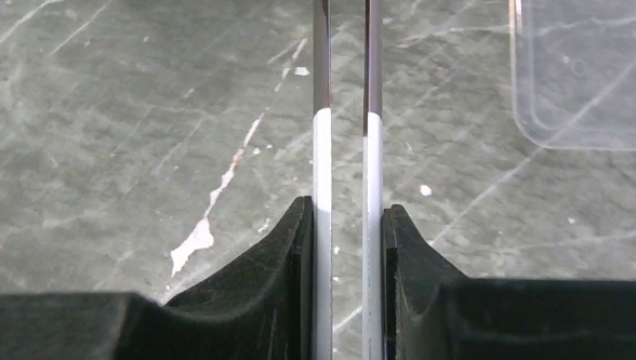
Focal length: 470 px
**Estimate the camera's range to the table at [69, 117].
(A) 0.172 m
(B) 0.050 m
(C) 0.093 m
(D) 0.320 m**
(D) 0.320 m

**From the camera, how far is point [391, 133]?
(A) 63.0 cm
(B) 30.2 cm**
(B) 30.2 cm

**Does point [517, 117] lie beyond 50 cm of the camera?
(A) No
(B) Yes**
(A) No

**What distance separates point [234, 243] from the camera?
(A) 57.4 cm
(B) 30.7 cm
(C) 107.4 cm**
(B) 30.7 cm

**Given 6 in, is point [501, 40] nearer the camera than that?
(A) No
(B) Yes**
(A) No

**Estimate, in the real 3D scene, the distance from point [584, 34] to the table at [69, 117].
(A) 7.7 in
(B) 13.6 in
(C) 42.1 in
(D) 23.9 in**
(B) 13.6 in

